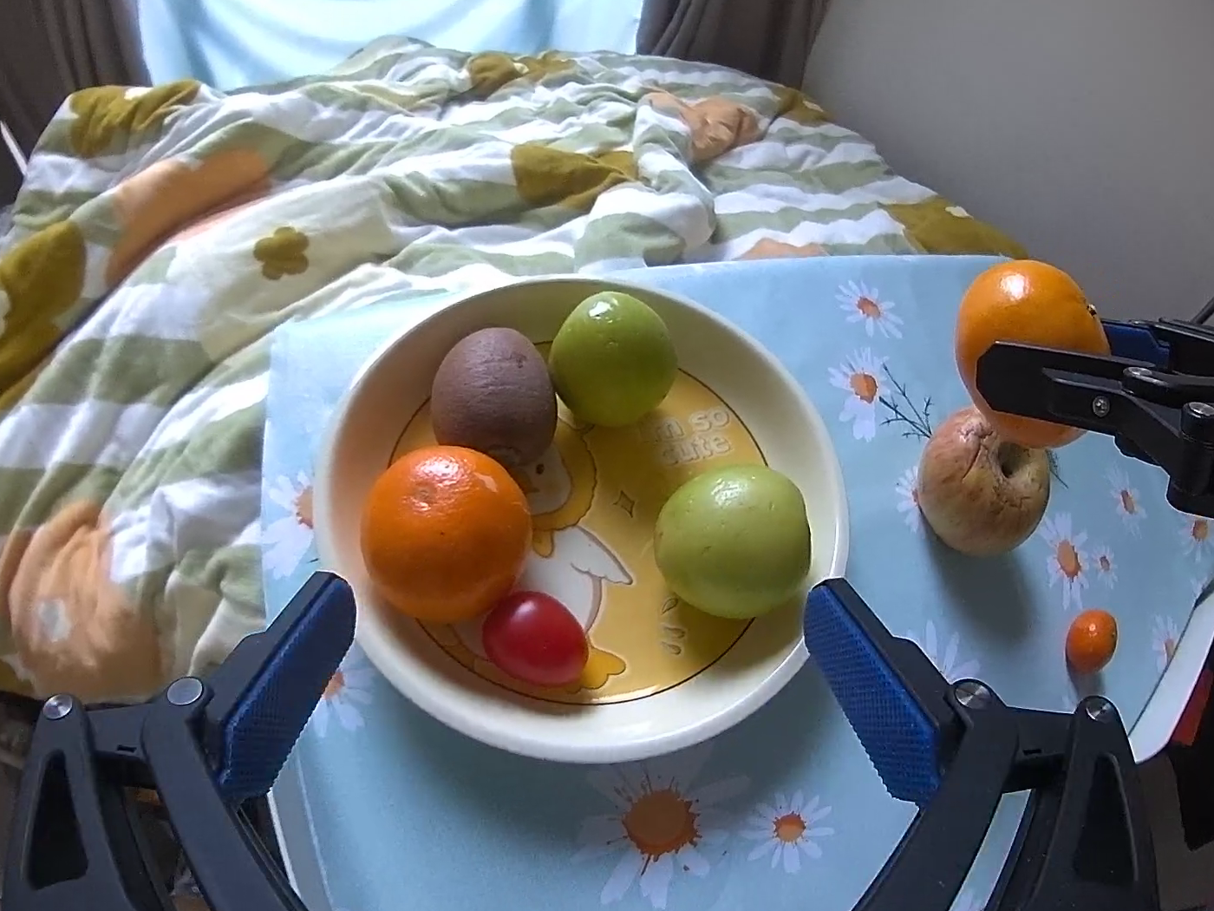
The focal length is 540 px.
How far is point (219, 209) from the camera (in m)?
0.537
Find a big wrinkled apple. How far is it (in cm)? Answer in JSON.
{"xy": [982, 488], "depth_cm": 18.0}
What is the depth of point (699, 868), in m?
0.138
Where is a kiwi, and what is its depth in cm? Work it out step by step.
Pixel: (491, 390)
Edge pixels: (435, 373), (557, 413)
Size in the image = √((557 − 435)² + (413 − 373)²) = 128 px
Physical size ≈ 5.0 cm
Distance = focal length × physical size ÷ size in the image = 540 × 5.0 ÷ 128 = 21.1 cm
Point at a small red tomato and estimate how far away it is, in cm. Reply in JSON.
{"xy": [534, 640], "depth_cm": 15.4}
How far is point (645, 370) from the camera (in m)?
0.203
